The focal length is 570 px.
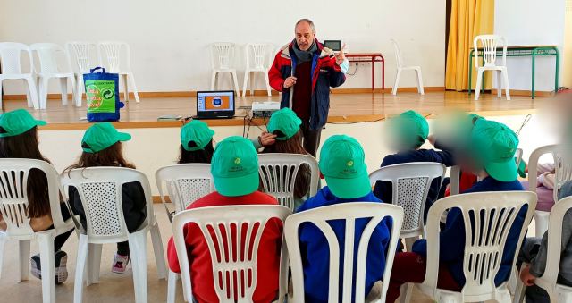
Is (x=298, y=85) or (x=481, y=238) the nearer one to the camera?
(x=481, y=238)

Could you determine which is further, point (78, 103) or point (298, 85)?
point (78, 103)

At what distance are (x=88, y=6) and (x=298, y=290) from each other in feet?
25.8

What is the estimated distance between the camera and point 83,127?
4754 mm

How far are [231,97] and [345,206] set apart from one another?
3.34 meters

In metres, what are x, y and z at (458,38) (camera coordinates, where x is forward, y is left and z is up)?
(9.37, -2.82, 1.84)

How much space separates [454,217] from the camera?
6.38ft

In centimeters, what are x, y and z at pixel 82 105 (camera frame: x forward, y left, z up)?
(740, 262, 60)

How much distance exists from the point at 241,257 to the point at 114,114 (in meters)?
3.48

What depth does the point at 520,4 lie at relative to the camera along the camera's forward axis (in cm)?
822

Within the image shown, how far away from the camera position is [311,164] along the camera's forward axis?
2.78 m

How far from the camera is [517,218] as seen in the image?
1934 millimetres

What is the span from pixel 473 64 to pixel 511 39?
30.6 inches

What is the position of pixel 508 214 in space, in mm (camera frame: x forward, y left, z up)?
(1896, -733, -206)

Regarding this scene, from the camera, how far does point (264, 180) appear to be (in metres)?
2.77

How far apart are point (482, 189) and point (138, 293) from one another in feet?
5.03

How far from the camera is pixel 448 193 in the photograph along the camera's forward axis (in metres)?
2.92

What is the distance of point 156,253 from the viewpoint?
9.61ft

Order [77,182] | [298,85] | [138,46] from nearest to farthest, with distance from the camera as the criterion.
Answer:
[77,182]
[298,85]
[138,46]

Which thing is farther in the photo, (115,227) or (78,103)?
(78,103)

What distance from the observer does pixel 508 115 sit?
5.48 metres

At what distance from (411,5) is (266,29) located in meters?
2.42

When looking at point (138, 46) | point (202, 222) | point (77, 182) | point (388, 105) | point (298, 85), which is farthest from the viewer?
point (138, 46)
